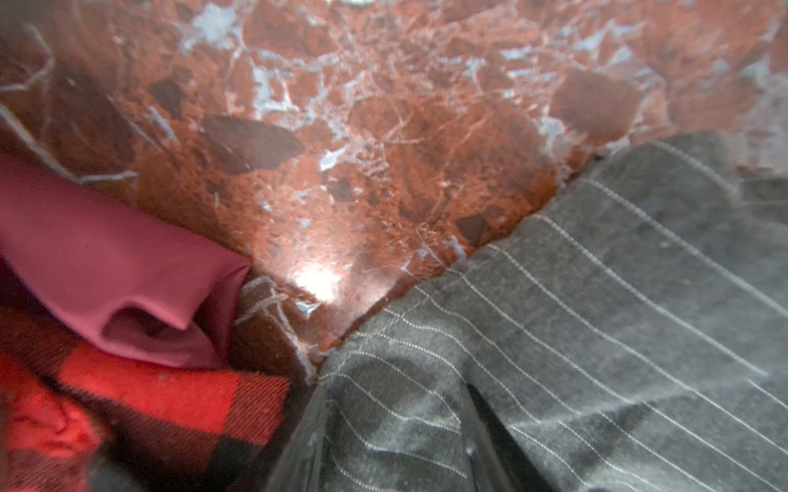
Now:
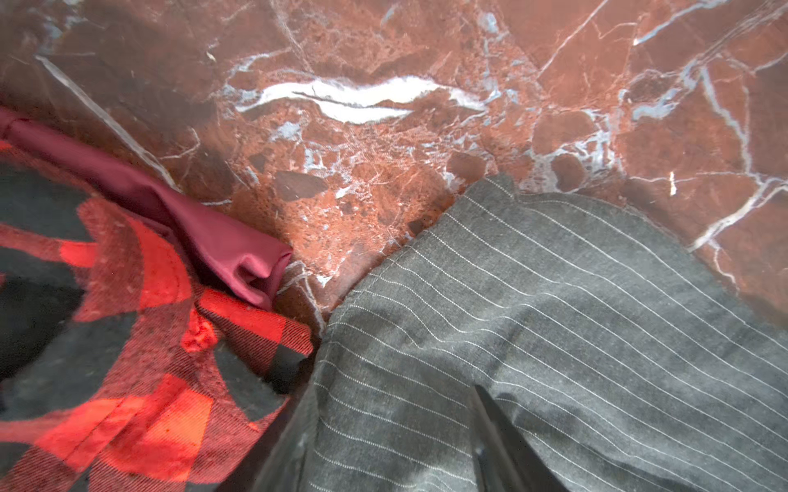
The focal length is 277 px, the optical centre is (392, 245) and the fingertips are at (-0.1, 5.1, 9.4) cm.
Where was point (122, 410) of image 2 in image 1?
out of view
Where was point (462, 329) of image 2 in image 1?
[546, 421]
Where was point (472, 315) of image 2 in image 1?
[570, 407]
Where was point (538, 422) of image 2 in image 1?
out of view
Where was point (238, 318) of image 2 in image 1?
[139, 399]
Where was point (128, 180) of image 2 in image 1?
out of view
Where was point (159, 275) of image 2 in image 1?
out of view
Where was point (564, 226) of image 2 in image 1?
out of view
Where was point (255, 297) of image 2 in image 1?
[169, 356]
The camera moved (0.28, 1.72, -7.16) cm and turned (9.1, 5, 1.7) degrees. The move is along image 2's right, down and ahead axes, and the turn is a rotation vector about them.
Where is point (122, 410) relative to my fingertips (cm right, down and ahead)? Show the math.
Same point in image 1: out of view, so can't triangulate
Estimated depth ≈ 11.0 cm
Right of the camera ≈ -10.7 cm
Down from the camera ≈ 6.1 cm
Offset = (right, down, depth) − fingertips = (-10.7, 6.1, 11.0) − (-0.1, 5.1, 9.4) = (-10.6, 1.0, 1.6) cm
Between the fingers? no
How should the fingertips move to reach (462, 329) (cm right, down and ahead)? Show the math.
Same point in image 1: (546, 421)
Lens distortion: small
With the camera's turn undone = (546, 421) rotated by (-9.1, -5, -1.7) degrees = (538, 475)
Disparity in y = 475 − 329 = 146 px
Pixels from centre = 475 − 245 = 230 px
Depth = (focal length × move down − pixels from centre × move ahead) / disparity = (277 × 1.72 − 230 × (-7.16)) / 146 = (476.44 − (-1646.8)) / 146 = 2123.24 / 146 = 14.5 cm
Right of the camera ≈ 3.7 cm
Down from the camera ≈ 4.1 cm
Offset = (right, down, depth) − fingertips = (3.7, 4.1, 14.5) − (-0.1, 5.1, 9.4) = (3.8, -1.0, 5.1) cm
Between the fingers? no
